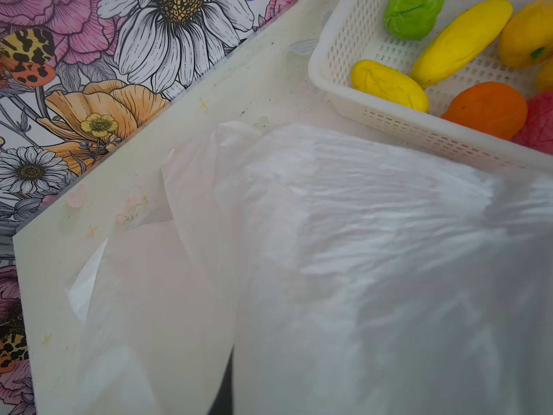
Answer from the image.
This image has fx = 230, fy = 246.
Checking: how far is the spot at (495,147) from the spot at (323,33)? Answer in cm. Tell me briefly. Straight line: 22.8cm.
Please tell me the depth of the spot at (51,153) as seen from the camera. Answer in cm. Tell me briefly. Approximately 42.8cm.
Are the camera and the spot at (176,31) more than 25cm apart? yes
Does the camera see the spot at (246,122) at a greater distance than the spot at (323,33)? yes
